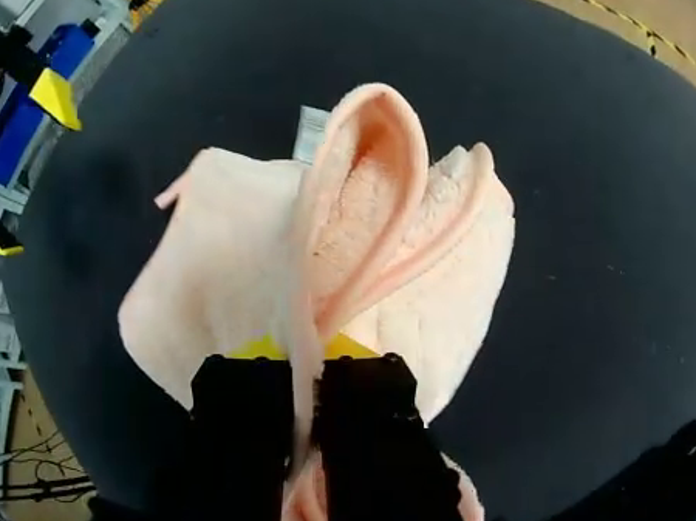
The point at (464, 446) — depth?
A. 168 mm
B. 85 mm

A. 168 mm

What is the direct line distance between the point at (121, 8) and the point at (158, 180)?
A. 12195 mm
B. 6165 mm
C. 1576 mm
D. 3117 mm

C. 1576 mm

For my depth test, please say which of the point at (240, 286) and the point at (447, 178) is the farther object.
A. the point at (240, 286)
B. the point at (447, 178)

A. the point at (240, 286)

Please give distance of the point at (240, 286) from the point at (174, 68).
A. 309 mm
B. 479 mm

A. 309 mm

